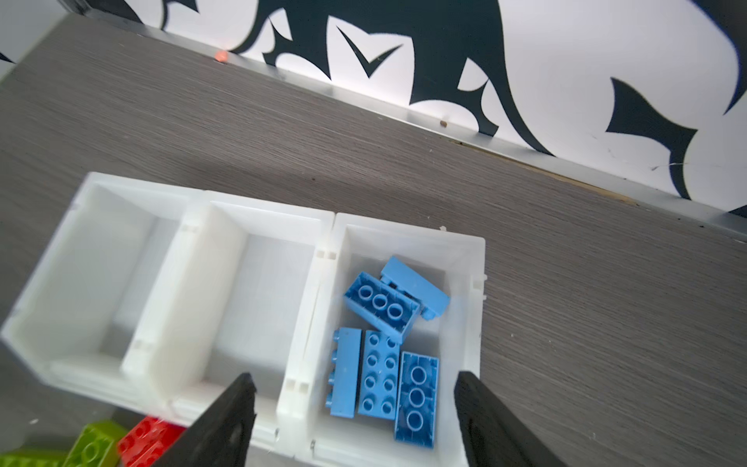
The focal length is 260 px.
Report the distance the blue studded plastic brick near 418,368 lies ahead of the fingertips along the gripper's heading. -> ~9.3 cm.
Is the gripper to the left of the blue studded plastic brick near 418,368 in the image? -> Yes.
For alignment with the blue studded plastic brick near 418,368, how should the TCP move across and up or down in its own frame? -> 5.5 cm right / 11.3 cm down.
